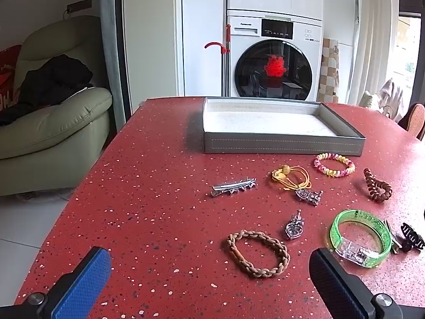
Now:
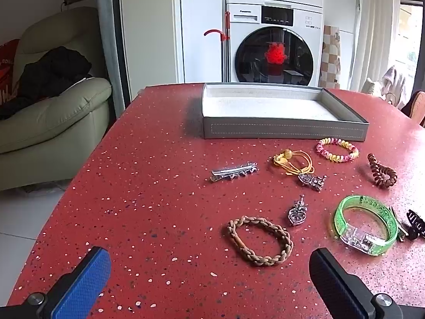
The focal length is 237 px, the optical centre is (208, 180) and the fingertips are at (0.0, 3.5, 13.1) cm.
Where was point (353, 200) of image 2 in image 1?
[348, 215]
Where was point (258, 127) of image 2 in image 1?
[258, 143]
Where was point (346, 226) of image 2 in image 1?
[341, 239]
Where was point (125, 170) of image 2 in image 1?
[127, 182]
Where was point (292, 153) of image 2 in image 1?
[290, 169]
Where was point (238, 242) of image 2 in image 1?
[238, 255]
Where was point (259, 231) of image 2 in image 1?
[258, 244]
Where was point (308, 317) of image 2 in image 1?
out of view
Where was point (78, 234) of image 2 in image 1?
[81, 244]
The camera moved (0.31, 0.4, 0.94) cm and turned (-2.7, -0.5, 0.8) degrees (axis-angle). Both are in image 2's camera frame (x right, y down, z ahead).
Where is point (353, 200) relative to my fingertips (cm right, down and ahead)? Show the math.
Same point in image 1: (348, 215)
Lens distortion: too large to triangulate
Depth ≈ 22.8 cm
Right of the camera ≈ 16.0 cm
Down from the camera ≈ 2.3 cm
From the fingertips = (right, down, depth) − fingertips = (16.0, 2.3, 22.8) − (0.0, 3.5, 13.1) = (16.0, -1.2, 9.7) cm
Is that point where the fingertips would close? no
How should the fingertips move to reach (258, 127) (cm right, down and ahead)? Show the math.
Same point in image 1: (258, 143)
Lens distortion: small
With the camera's turn undone = (258, 143) rotated by (2.7, 0.5, -0.8) degrees = (260, 131)
Parallax in y = 131 − 127 = 4 px, too small to triangulate
Depth ≈ 34.7 cm
Right of the camera ≈ 7.6 cm
Down from the camera ≈ -7.9 cm
From the fingertips = (right, down, depth) − fingertips = (7.6, -7.9, 34.7) − (0.0, 3.5, 13.1) = (7.6, -11.4, 21.6) cm
Is that point where the fingertips would close? no
